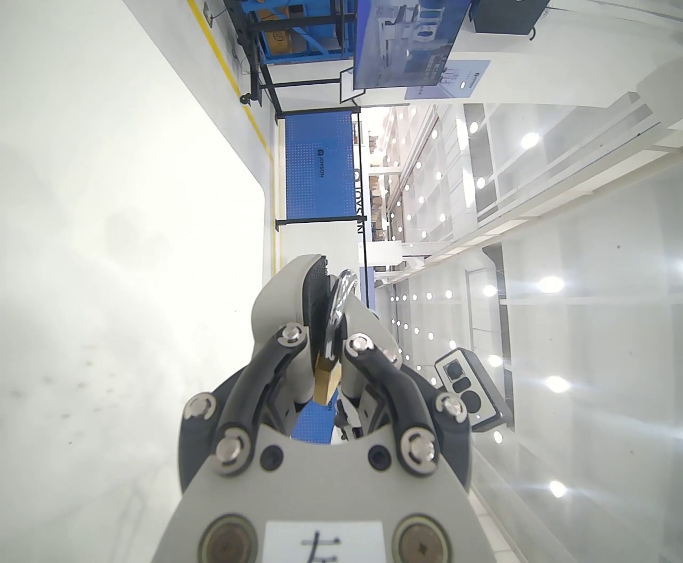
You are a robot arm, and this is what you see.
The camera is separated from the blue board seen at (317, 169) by 3.06 m.
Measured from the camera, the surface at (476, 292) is 6.97 m away.
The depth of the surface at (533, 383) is 5.37 m.
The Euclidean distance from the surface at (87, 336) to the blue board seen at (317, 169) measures 3.18 m.
